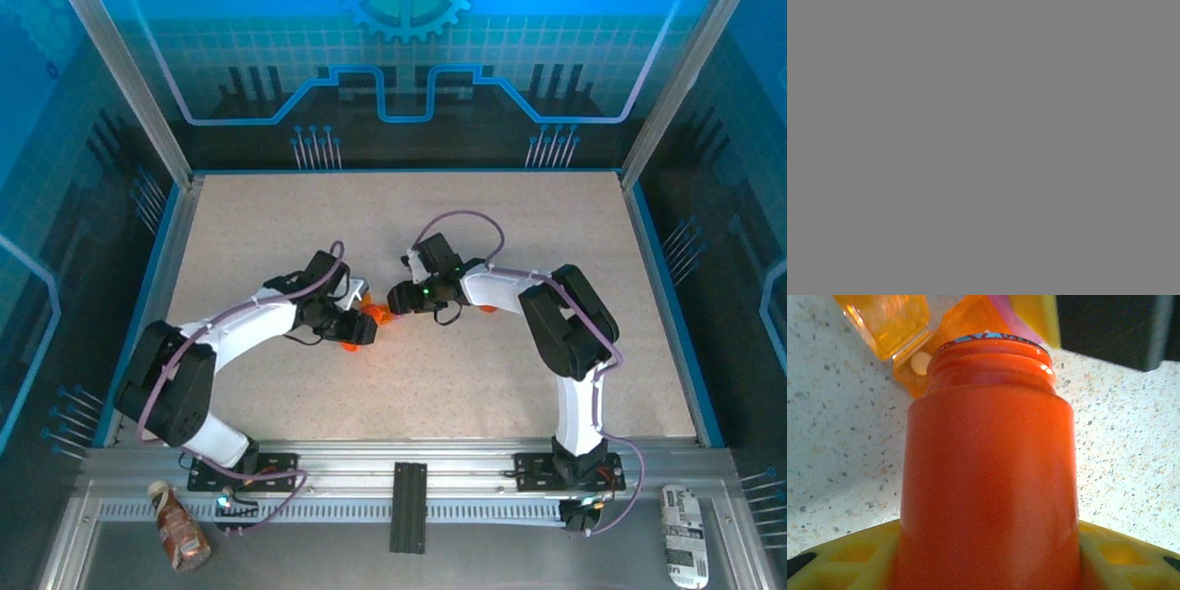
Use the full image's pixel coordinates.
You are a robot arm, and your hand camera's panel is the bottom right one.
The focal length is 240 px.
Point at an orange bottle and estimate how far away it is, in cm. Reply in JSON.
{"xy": [986, 473], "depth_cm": 5.2}
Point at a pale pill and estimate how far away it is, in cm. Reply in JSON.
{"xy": [918, 363], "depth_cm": 11.6}
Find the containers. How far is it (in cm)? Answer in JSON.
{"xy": [971, 319], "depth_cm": 11.0}
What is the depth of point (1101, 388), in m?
0.17
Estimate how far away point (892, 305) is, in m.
0.08
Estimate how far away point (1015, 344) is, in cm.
6.1
